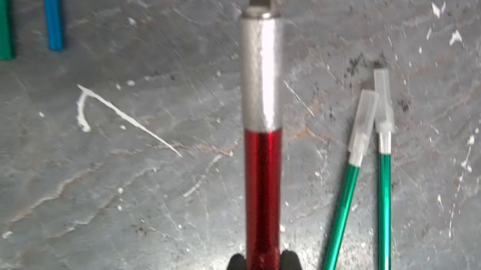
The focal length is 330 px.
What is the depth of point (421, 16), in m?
0.236
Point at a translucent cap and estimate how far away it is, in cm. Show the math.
Location: (361, 132)
Endpoints: (354, 165), (371, 90)
Apparent size = sqrt((371 - 354)^2 + (165 - 90)^2) = 77 px
Physical size: about 4.8 cm
Distance from the camera = focal length * physical size / apparent size = 330 * 4.8 / 77 = 20.6 cm
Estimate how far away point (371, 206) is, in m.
0.228
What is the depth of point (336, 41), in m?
0.222
